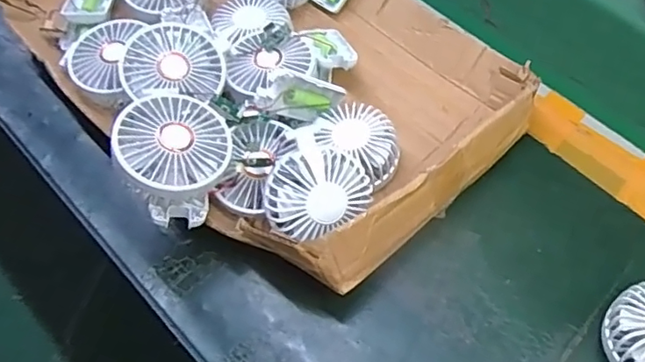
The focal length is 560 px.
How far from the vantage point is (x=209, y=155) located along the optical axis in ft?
1.517

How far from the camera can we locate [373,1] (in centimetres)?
63.8

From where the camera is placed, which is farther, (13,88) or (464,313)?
(13,88)

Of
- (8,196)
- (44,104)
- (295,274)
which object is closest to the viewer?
(295,274)

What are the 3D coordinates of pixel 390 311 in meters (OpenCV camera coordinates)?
(0.059, 0.111, 0.480)

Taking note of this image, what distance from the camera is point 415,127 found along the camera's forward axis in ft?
1.860

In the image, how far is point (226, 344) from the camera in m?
0.470

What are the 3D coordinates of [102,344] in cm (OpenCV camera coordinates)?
(-42.6, 31.7, 117.0)

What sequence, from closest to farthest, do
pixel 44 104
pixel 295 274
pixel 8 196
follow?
pixel 295 274, pixel 44 104, pixel 8 196

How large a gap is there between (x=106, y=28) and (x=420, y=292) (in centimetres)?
39.4

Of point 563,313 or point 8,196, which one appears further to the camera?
point 8,196

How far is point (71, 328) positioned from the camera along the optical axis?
119.0cm

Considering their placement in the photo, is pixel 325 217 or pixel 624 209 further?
pixel 624 209

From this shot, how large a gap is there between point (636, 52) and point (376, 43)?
30.8 centimetres

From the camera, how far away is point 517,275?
1.617ft

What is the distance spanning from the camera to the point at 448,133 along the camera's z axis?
0.558 metres

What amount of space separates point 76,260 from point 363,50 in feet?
2.898

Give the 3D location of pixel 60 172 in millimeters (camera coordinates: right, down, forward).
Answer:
(-249, -10, 566)

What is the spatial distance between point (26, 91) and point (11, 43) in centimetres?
7.2

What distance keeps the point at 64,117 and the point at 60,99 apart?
0.080 ft

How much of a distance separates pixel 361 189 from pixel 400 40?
237 mm

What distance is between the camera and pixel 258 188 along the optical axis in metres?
0.495

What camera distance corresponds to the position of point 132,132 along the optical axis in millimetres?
449
